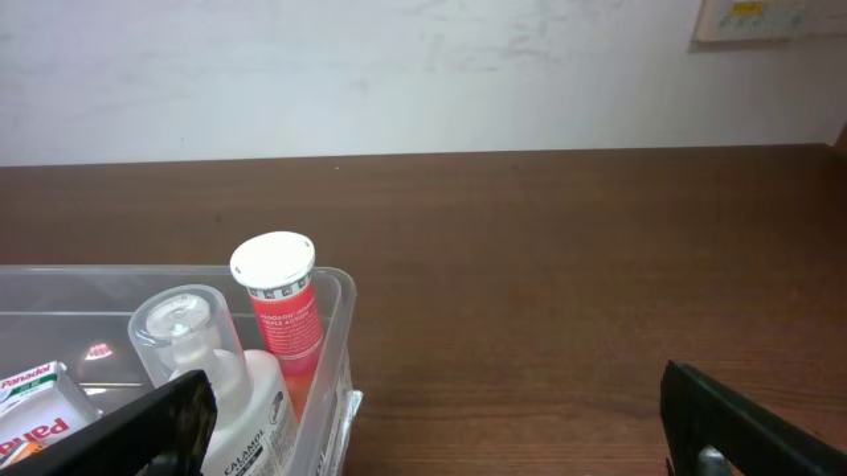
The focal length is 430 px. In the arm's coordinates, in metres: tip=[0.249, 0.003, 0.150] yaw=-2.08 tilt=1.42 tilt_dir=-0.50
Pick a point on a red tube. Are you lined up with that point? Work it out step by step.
Red tube: at (282, 311)
Spot straight below the gripper: below the image
Offset right in the image ≈ -0.059 m
Offset up in the image ≈ 0.071 m
Image right, in the arm's axes = (cos(yaw), sin(yaw)) = (cos(-2.08), sin(-2.08)) = (-0.487, -0.873)
Image up, in the arm's axes = (-sin(yaw), cos(yaw)) = (0.873, -0.487)
Move = offset right × image right + offset up × image up = -0.059 × (-0.487, -0.873) + 0.071 × (0.873, -0.487) = (0.091, 0.017) m
New position = tip + move = (0.249, 0.003) + (0.091, 0.017) = (0.340, 0.020) m
Length of the move = √(0.091² + 0.017²) = 0.093 m
Lined up (within 0.02 m)? 0.093 ≥ 0.02, so no
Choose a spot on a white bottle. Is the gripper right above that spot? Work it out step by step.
White bottle: at (219, 384)
Spot straight below the gripper: below the image
Offset right in the image ≈ -0.041 m
Offset up in the image ≈ -0.004 m
Image right, in the arm's axes = (cos(yaw), sin(yaw)) = (cos(-2.08), sin(-2.08)) = (-0.487, -0.873)
Image up, in the arm's axes = (-sin(yaw), cos(yaw)) = (0.873, -0.487)
Move = offset right × image right + offset up × image up = -0.041 × (-0.487, -0.873) + (-0.004) × (0.873, -0.487) = (0.016, 0.038) m
New position = tip + move = (0.249, 0.003) + (0.016, 0.038) = (0.265, 0.041) m
Length of the move = √(0.016² + 0.038²) = 0.041 m
Lined up (within 0.02 m)? 0.041 ≥ 0.02, so no
